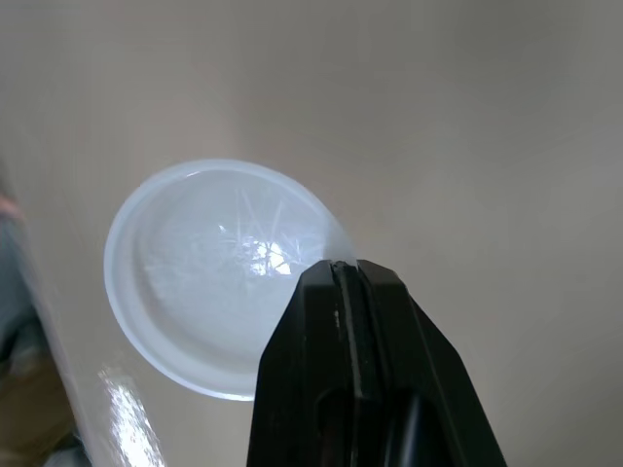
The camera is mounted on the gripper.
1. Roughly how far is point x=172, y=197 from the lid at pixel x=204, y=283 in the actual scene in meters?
Best guess: 0.027 m.
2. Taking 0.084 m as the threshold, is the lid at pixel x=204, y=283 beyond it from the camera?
Yes
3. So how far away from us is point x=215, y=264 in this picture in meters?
The depth is 0.111 m.
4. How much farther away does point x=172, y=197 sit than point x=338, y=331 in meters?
Around 0.040 m deeper.
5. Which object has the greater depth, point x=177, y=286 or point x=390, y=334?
Point x=177, y=286 is further away.
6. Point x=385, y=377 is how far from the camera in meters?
0.058 m, roughly.
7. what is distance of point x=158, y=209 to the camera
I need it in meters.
Depth: 0.104 m.
